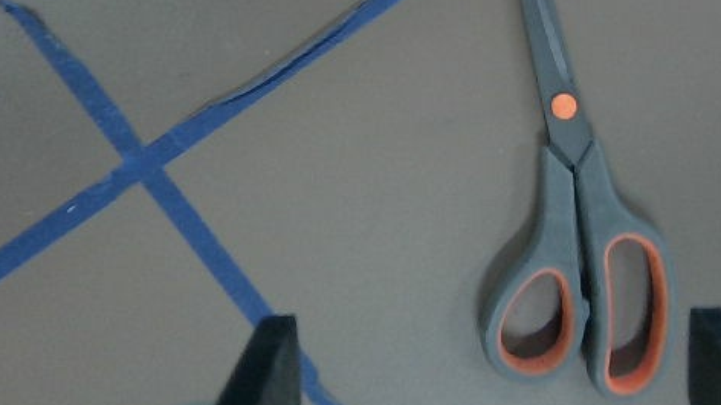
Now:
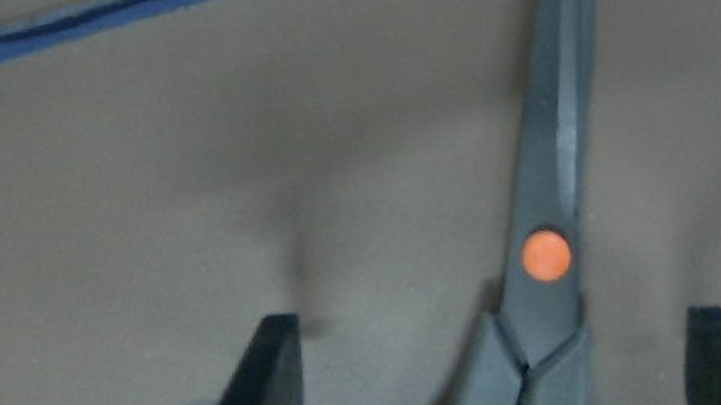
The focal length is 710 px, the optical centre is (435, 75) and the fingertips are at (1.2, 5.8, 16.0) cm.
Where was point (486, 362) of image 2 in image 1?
[552, 169]
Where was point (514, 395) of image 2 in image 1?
[571, 181]
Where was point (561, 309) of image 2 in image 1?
[580, 131]
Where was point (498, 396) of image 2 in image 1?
[564, 184]
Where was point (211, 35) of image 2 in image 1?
[358, 53]
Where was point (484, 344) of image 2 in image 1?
[548, 161]
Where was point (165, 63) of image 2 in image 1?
[339, 75]
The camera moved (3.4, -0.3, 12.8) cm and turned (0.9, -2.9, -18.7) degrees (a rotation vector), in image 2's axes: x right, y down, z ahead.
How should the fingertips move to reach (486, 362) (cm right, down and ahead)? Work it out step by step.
Same point in image 1: (552, 169)
Lens distortion: small
Corrected for the turn = (552, 169) rotated by (-0.9, 2.9, 18.7) degrees = (550, 220)
Disparity in y = 220 - 362 = -142 px
Pixels from centre = 220 - 75 = 145 px
Depth = (focal length · move down - pixels from centre · move ahead) / disparity = (710 · (-0.3) - 145 · 12.8) / (-142) = (-213 - 1856) / (-142) = -2069 / (-142) = 14.6 cm
Right of the camera = (x - centre x) · depth / focal length = (486 - 435) · 14.6 / 710 = 1.0 cm
Down from the camera = (y - centre y) · depth / focal length = (362 - 75) · 14.6 / 710 = 5.9 cm
Offset = (right, down, depth) - fingertips = (1.0, 5.9, 14.6) - (1.2, 5.8, 16.0) = (-0.2, 0.1, -1.4) cm
If I closed now, would that point be between the fingertips? yes
